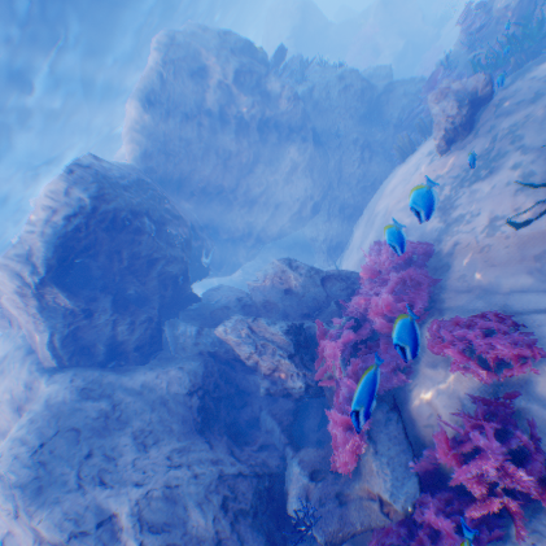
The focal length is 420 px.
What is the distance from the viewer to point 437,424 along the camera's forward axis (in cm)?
494

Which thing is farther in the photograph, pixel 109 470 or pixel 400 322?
pixel 109 470

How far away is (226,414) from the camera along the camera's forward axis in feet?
28.4

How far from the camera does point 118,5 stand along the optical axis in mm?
18090

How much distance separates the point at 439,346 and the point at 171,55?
1303 centimetres

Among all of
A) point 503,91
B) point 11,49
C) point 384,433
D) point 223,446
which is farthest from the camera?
point 11,49

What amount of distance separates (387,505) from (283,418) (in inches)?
135

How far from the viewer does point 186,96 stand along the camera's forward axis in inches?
569

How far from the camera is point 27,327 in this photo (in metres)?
10.2

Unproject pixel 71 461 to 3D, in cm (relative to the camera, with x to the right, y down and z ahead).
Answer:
(-332, 319, 721)

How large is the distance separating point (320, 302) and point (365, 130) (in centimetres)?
950

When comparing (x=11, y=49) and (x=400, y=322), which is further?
(x=11, y=49)

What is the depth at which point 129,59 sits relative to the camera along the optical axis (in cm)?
2225

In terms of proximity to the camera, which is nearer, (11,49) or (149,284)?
(149,284)

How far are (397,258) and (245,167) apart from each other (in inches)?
345

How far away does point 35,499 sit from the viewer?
671cm

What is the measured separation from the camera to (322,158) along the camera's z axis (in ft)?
51.6

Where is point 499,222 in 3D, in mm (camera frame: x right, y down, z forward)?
(3820, -843, 6619)

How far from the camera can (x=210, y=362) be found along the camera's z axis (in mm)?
8969

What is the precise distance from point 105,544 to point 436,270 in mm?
6834

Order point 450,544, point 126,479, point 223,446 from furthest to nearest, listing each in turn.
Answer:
point 223,446 → point 126,479 → point 450,544

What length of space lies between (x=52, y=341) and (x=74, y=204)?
286 centimetres

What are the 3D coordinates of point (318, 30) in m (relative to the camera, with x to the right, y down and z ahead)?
(3.69, -17.98, 32.88)
